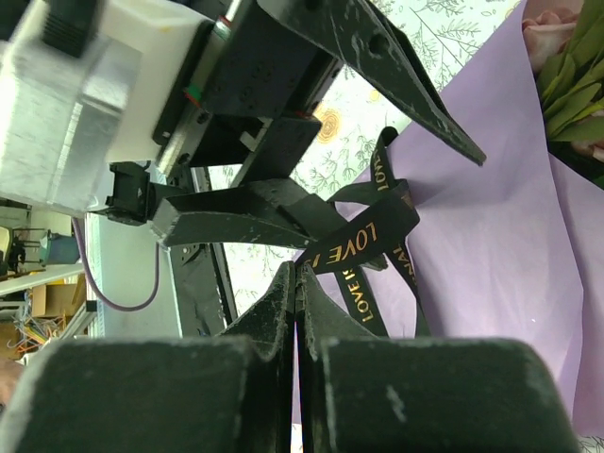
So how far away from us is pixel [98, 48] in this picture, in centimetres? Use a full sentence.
Pixel [98, 48] is at a depth of 8.8 centimetres.
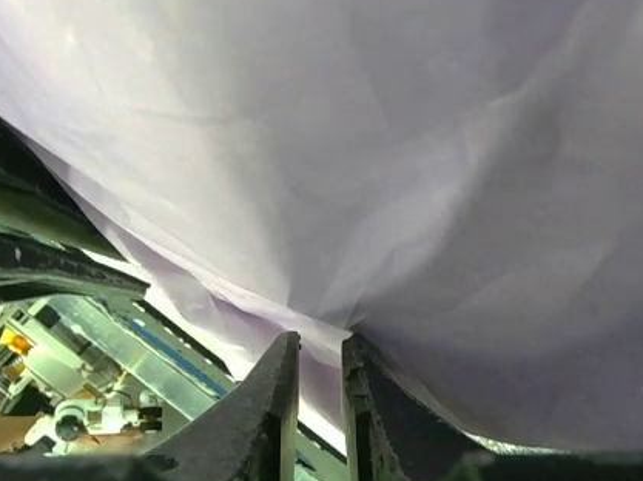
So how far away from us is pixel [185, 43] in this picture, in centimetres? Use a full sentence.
Pixel [185, 43] is at a depth of 10.6 centimetres.
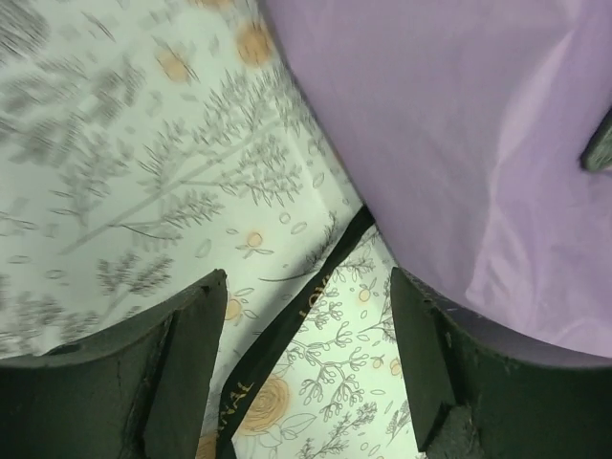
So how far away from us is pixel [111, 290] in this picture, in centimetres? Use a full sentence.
Pixel [111, 290] is at a depth of 18.5 centimetres.
